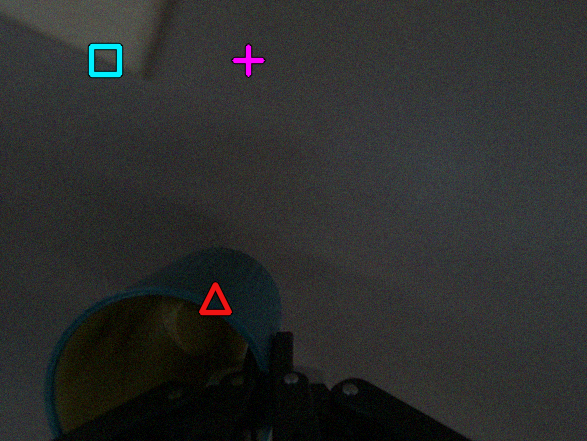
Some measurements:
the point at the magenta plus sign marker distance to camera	25.8 centimeters
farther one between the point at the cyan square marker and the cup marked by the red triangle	The point at the cyan square marker
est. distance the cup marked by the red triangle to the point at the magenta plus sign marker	19.6 centimeters
